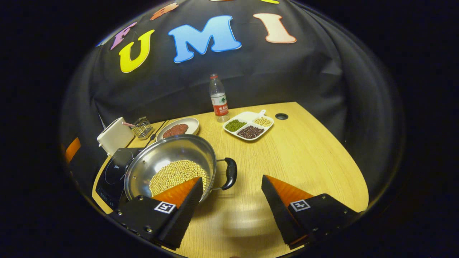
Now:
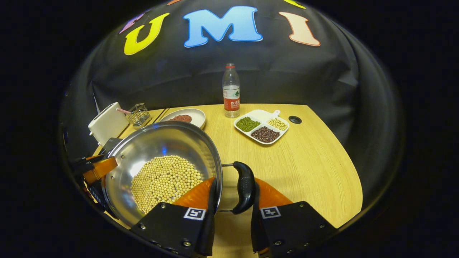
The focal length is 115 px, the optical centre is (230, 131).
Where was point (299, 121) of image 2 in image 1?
[286, 117]
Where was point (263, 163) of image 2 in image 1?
[248, 156]
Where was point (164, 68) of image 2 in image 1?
[160, 84]
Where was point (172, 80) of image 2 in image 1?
[168, 93]
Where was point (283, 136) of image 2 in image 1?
[267, 132]
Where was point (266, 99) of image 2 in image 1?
[254, 102]
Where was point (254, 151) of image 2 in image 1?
[240, 147]
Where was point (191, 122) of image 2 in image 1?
[188, 129]
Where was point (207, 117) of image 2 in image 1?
[201, 123]
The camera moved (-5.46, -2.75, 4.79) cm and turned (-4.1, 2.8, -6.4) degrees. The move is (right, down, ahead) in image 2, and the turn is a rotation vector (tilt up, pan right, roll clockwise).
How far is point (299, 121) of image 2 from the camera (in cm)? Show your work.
Same point in image 1: (286, 117)
Lens distortion: too large to triangulate
Estimated depth ~ 39.5 cm
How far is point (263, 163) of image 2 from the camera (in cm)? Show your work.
Same point in image 1: (248, 156)
Lens distortion: too large to triangulate
Estimated depth ~ 26.5 cm
